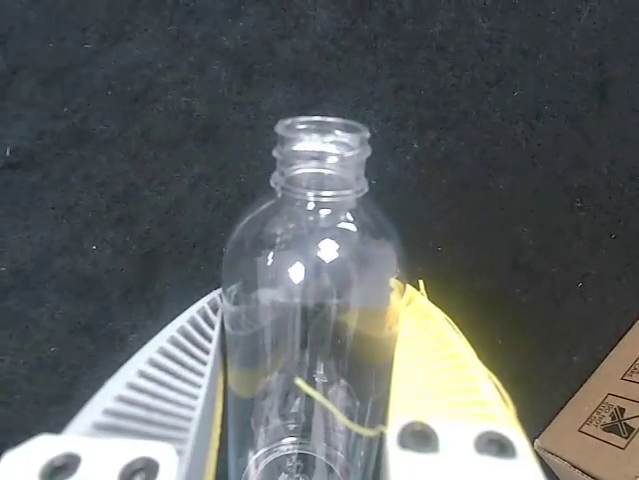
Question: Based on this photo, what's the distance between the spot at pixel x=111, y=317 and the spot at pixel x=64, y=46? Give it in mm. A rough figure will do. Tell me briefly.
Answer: The distance is about 104 millimetres.

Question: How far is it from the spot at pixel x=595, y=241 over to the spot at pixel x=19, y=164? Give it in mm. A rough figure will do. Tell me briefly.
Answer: Close to 249 millimetres.

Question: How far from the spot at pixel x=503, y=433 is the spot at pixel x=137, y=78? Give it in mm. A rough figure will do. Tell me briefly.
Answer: Roughly 169 millimetres in a straight line.

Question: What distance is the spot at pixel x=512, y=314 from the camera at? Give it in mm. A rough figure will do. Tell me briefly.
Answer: The depth is 204 millimetres.

